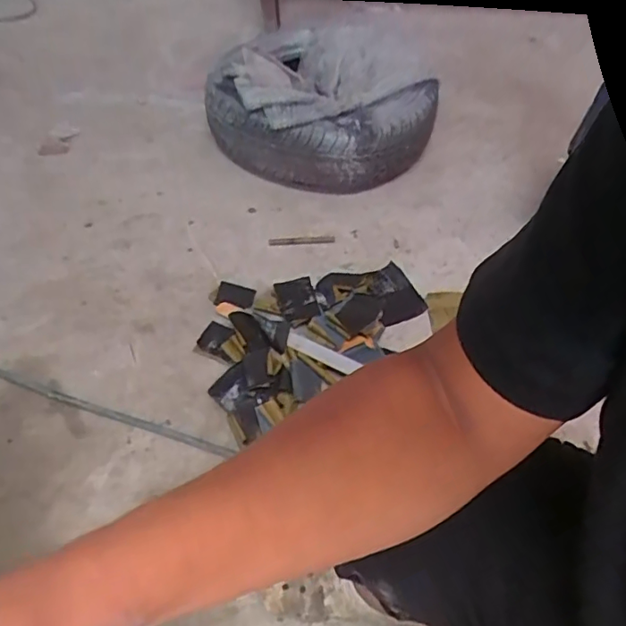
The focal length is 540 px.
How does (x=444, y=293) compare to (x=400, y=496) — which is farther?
(x=444, y=293)

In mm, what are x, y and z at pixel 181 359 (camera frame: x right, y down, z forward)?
(-237, 84, 971)

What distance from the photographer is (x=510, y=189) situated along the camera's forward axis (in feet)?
4.22

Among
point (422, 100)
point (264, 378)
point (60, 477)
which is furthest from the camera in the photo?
point (422, 100)

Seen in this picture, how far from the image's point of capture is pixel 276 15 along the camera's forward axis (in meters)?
2.05

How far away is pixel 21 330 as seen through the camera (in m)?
0.98

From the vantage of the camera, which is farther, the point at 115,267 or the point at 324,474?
the point at 115,267

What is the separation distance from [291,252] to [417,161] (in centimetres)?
44.4

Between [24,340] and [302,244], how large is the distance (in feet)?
1.90

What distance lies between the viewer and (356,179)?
1.25m

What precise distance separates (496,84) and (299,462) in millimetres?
1658

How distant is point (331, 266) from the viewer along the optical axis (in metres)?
1.14

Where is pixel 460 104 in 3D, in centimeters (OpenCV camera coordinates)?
(41.0, -58.2, 150.9)

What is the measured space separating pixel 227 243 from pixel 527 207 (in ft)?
2.29

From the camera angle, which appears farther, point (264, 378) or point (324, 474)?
point (264, 378)

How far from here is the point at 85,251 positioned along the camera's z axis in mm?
1127

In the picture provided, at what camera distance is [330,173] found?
4.135 ft

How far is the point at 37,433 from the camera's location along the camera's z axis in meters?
0.88

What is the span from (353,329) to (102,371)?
451 mm

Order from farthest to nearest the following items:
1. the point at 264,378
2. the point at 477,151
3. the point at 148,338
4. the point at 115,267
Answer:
the point at 477,151
the point at 115,267
the point at 148,338
the point at 264,378

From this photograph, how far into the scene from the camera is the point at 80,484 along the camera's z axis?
2.662 ft

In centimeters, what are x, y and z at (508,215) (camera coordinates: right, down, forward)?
(44.9, -22.5, 124.4)

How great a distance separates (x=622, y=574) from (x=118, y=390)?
823 millimetres
